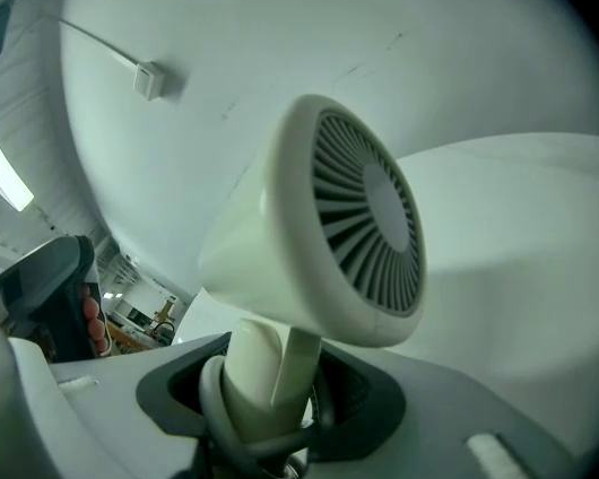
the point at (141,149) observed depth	18.2 inches
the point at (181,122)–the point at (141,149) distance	11.7 inches
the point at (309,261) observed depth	1.8 inches
